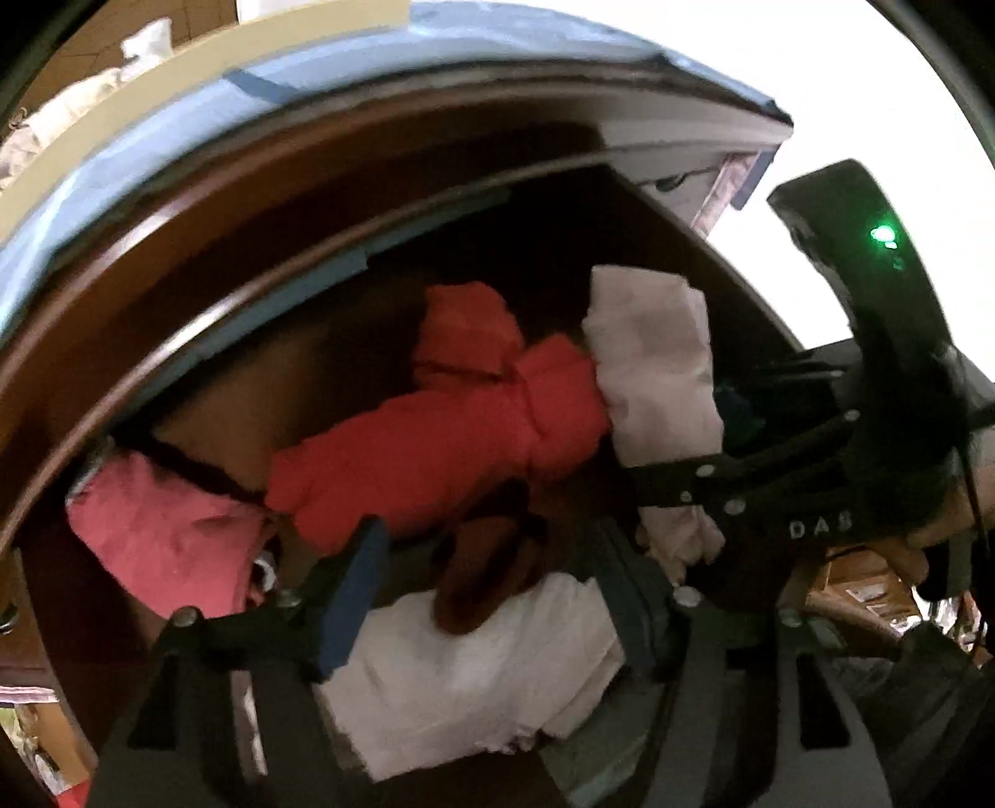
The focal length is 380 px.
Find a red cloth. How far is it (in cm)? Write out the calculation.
Position in the image: (412, 461)
Edge pixels: (414, 393), (461, 514)
Apparent span = √((461 - 414)² + (514 - 393)²) = 130 px
Actual span ≈ 5.1 cm
Depth = focal length × actual span / apparent span = 380 × 5.1 / 130 = 14.9 cm
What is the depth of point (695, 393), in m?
0.131
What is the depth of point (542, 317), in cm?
22.1
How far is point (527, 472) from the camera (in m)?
0.152
